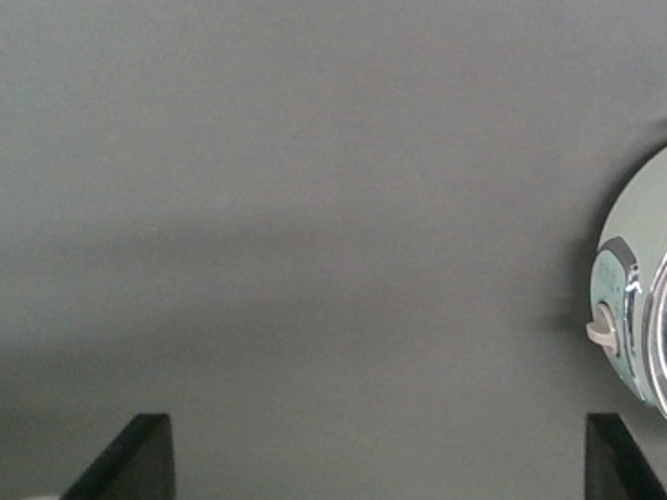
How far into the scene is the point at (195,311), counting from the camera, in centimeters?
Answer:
~61.8 cm
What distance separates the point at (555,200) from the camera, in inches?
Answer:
~22.0 in
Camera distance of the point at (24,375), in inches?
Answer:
~25.6 in
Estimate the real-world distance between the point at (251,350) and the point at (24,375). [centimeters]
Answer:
~20.0 cm
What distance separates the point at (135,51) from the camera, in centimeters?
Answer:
~55.0 cm
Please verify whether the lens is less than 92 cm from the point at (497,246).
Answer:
yes
